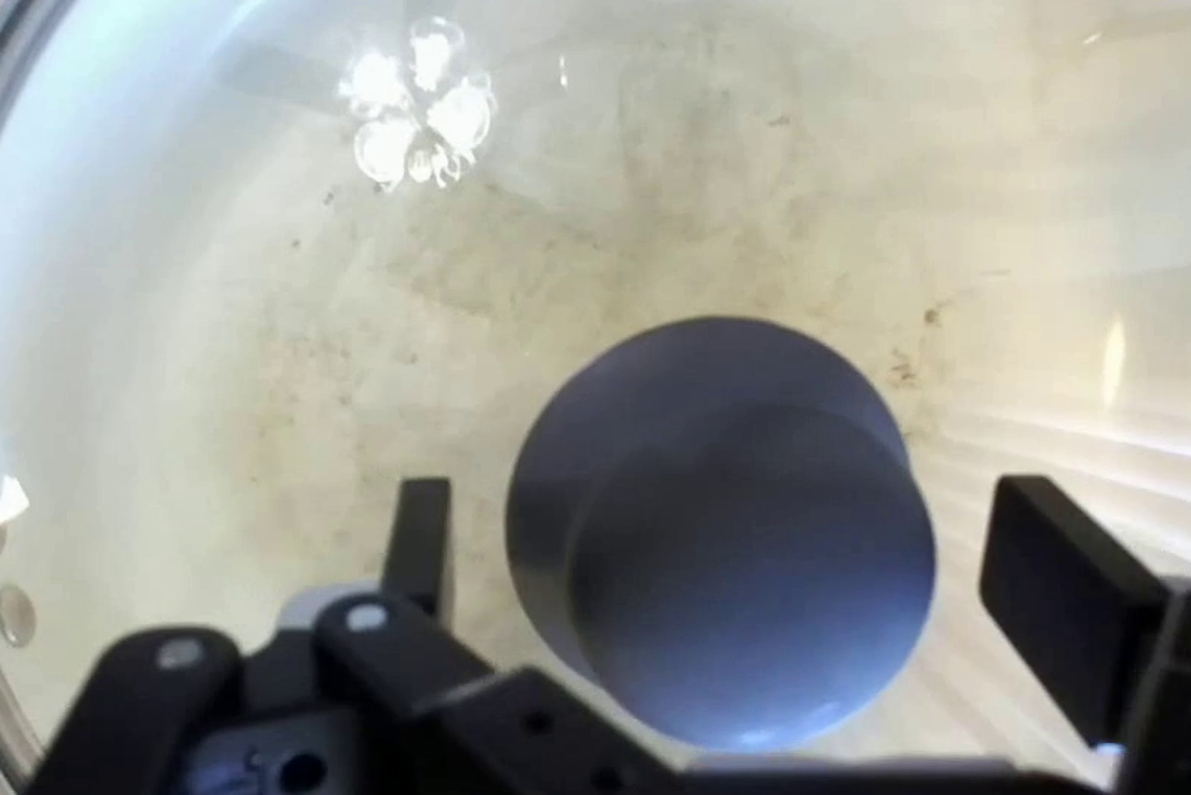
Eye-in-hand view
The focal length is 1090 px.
1. For my lab report, what is the width of the lid knob, in mm? Tell me briefly.
The width of the lid knob is 65 mm.
2. What distance separates the lid knob from the camera, in mm? Tell me briefly.
The distance from the camera to the lid knob is 154 mm.
